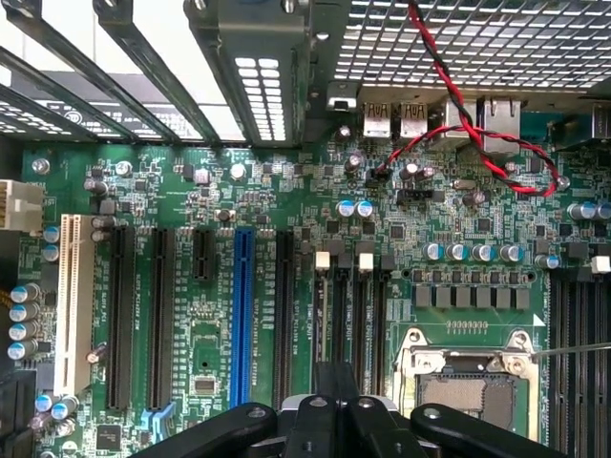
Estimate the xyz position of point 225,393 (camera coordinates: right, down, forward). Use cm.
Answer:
(-4.0, 8.2, 19.1)

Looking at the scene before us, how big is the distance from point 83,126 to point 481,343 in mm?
223

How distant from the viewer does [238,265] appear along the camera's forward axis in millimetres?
183

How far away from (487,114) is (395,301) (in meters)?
0.099

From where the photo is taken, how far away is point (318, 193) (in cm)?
19.5

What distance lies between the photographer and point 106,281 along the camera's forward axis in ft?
0.625

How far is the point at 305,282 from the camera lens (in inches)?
7.62

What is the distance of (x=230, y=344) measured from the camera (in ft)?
0.629

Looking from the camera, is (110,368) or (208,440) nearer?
(208,440)

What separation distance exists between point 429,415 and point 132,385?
0.512 ft

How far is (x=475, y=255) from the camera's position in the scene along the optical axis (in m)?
0.192

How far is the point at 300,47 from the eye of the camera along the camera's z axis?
9.5 cm

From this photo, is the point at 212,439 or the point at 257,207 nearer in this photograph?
the point at 212,439

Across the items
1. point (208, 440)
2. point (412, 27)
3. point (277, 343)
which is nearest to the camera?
point (208, 440)

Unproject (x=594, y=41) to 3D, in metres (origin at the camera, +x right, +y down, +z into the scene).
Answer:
(0.096, -0.064, 0.124)

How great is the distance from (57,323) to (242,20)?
0.164 meters

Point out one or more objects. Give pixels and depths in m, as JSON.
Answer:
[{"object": "motherboard", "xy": [286, 191], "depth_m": 0.195}]

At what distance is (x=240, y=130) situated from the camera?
171 millimetres
